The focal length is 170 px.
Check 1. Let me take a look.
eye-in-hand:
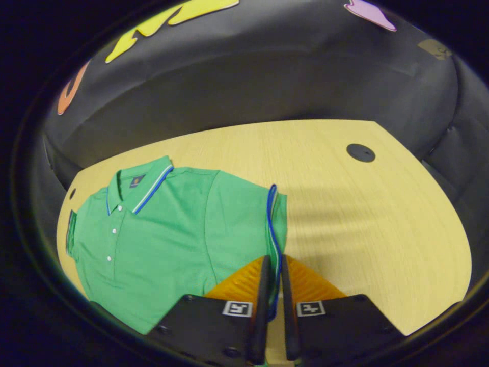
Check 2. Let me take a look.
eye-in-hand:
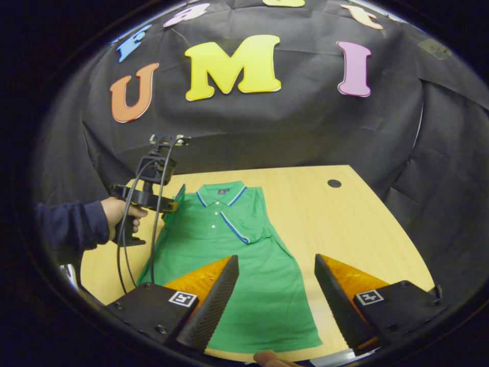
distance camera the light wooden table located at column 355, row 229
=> 353 millimetres.
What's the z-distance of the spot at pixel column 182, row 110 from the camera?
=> 550 millimetres.
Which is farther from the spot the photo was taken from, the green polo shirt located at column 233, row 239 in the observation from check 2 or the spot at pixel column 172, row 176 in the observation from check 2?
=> The spot at pixel column 172, row 176 in the observation from check 2.
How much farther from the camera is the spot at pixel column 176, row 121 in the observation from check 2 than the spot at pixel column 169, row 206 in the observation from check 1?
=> 367 millimetres.
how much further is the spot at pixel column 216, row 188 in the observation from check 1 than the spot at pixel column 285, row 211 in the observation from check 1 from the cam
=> 47 millimetres.
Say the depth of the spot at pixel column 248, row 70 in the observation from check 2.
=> 447 millimetres.
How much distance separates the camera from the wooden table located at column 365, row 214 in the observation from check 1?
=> 147 millimetres.
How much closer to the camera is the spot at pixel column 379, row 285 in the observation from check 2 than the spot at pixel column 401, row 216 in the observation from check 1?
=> 71 millimetres.
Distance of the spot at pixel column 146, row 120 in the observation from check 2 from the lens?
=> 569 millimetres.
